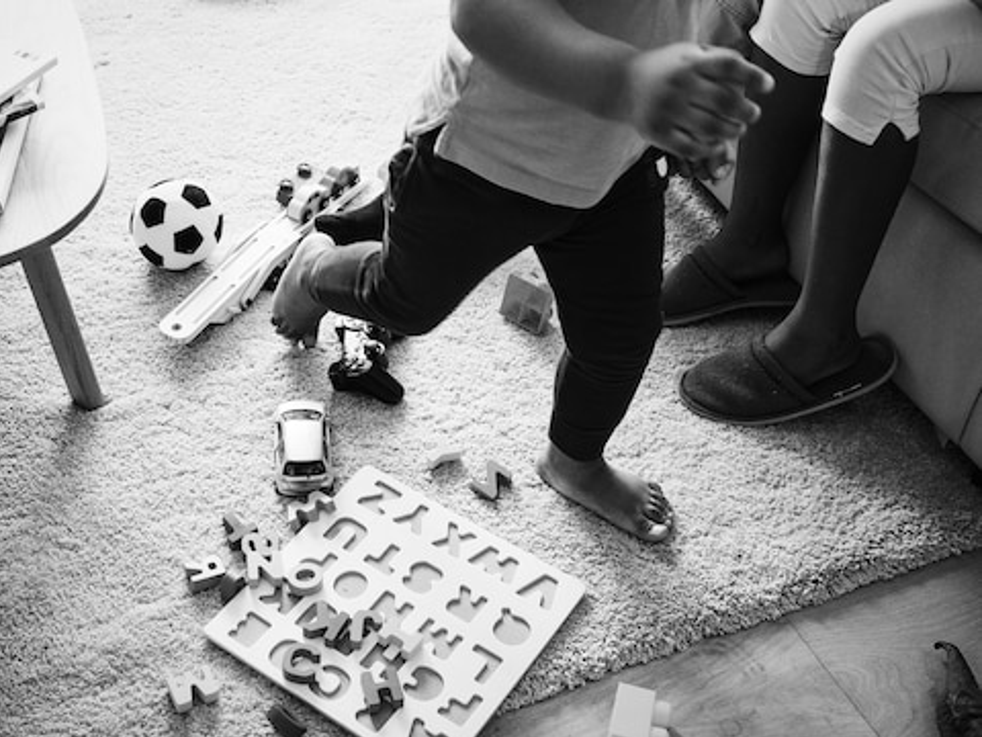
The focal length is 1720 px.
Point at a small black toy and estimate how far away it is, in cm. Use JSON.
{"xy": [365, 361], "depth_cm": 204.5}
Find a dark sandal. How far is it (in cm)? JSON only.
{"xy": [774, 387], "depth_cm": 201.1}
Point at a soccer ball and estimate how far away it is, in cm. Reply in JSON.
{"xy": [176, 224], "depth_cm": 214.3}
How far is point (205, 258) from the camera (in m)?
2.205
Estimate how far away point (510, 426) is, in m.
2.033
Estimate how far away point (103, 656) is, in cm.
183.7
